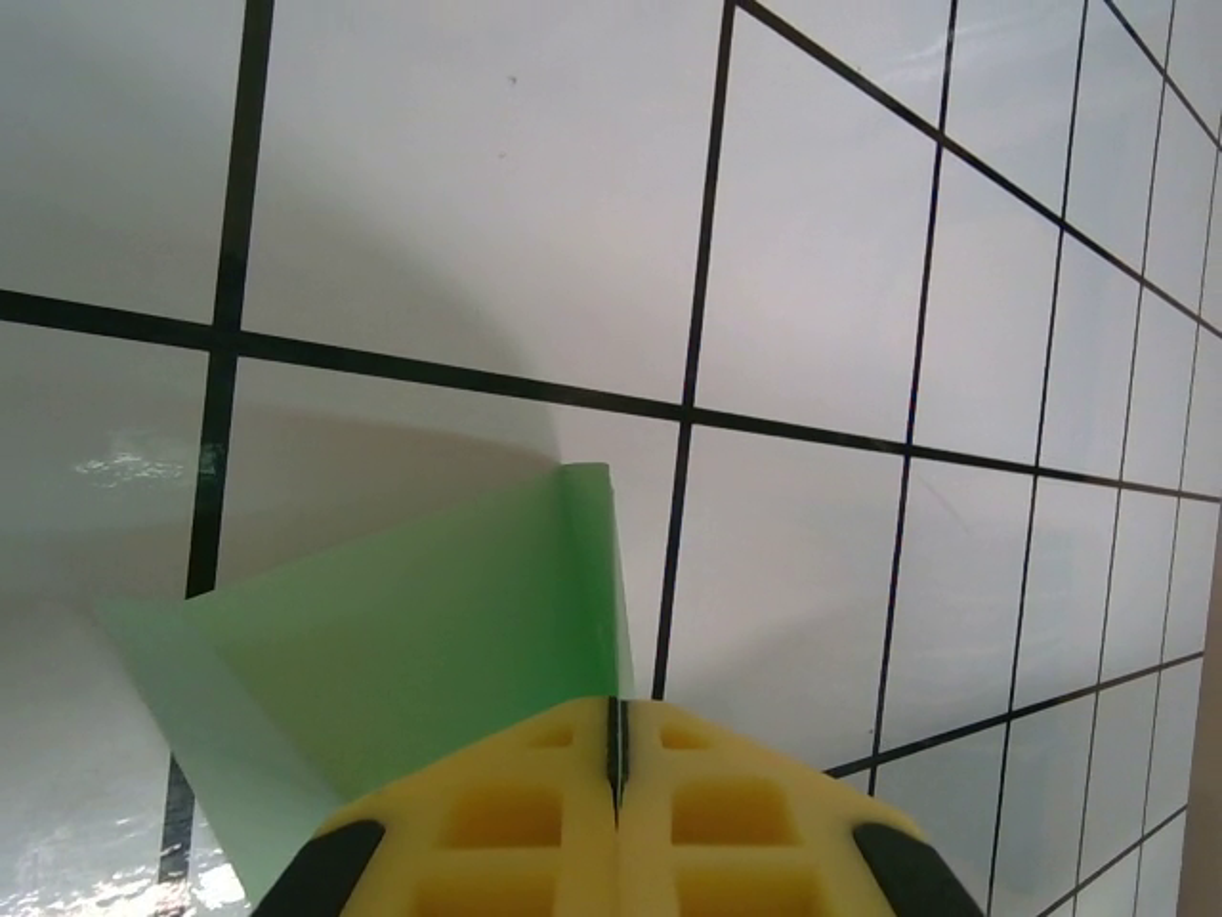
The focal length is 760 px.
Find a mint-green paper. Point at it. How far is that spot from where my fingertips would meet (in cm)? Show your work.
Where the fingertips would meet: at (618, 738), depth ~ 9.4 cm
Mint-green paper: at (302, 686), depth ~ 12.5 cm
Ahead = object depth - fingertip depth = 12.5 - 9.4 = 3.1 cm
Right of the fingertips ~ -5.2 cm
Down from the fingertips ~ 0.3 cm
Distance = sqrt(ahead**2 + right**2 + down**2) = sqrt(3.1**2 + (-5.2)**2 + 0.3**2) = 6.1 cm
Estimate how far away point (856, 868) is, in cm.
5.7
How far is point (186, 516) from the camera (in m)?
0.113
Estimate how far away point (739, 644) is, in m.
0.195
